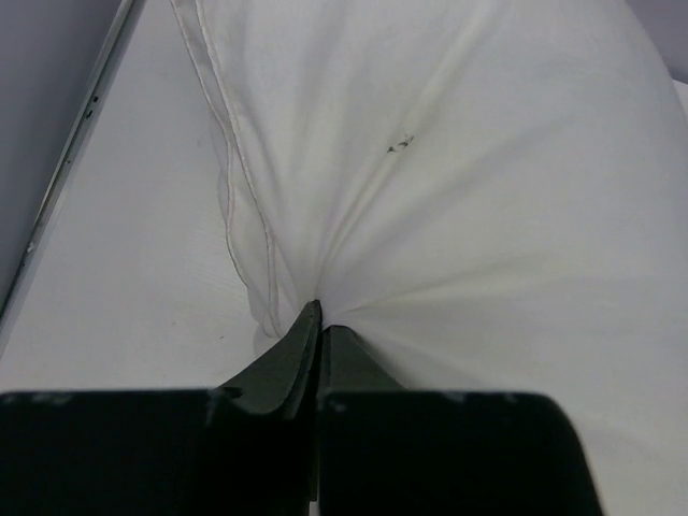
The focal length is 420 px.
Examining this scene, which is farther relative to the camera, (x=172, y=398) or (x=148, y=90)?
(x=148, y=90)

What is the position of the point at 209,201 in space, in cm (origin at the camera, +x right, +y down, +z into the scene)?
(-12.8, -5.9, 40.7)

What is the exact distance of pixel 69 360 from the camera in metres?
0.380

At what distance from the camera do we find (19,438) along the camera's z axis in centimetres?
3.1

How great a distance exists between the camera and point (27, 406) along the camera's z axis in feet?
0.107

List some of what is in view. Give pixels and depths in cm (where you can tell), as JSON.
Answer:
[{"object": "bare table", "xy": [128, 268], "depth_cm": 39.3}, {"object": "pillow", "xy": [462, 194]}]

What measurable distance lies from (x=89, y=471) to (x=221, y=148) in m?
0.403

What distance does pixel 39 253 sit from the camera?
0.392 metres

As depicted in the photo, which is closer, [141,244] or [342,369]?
[342,369]

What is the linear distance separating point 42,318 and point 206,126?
0.772ft

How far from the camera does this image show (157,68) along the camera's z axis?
416 mm

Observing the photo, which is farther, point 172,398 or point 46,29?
point 46,29

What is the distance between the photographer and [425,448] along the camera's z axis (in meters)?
0.030

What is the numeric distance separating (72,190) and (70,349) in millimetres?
149

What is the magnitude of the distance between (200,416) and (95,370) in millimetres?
418

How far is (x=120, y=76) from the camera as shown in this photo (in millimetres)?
412

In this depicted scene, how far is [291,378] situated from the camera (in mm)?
82

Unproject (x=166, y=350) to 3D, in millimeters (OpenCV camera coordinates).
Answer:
(-162, 81, 388)
